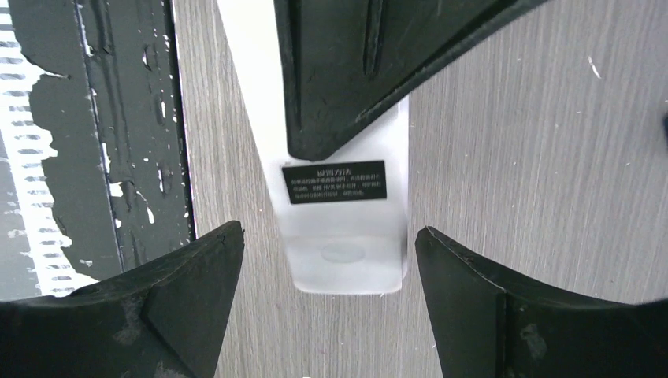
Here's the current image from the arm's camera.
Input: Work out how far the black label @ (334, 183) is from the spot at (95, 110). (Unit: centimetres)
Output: 24.1
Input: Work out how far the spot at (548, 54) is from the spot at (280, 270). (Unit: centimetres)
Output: 32.0
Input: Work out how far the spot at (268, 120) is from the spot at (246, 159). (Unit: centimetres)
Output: 19.0
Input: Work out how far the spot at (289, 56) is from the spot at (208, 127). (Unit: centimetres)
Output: 21.1
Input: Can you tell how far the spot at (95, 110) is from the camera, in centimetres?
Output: 26.3
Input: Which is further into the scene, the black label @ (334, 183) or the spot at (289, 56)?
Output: black label @ (334, 183)
